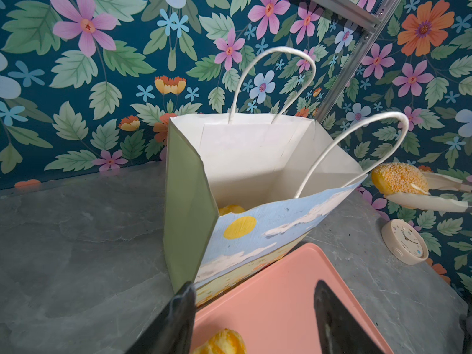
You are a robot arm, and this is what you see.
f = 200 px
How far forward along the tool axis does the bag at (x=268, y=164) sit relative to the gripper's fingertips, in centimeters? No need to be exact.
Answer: Approximately 25 cm.
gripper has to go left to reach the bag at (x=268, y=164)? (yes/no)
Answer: No
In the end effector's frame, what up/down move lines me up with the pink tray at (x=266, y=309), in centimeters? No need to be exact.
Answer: Move the gripper 27 cm down.
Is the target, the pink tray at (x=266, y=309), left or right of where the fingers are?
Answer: For the pink tray at (x=266, y=309), it's right.
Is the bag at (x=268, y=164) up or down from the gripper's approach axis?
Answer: Move the gripper down.
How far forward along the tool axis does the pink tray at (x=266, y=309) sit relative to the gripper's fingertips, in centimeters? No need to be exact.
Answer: Roughly 16 cm.
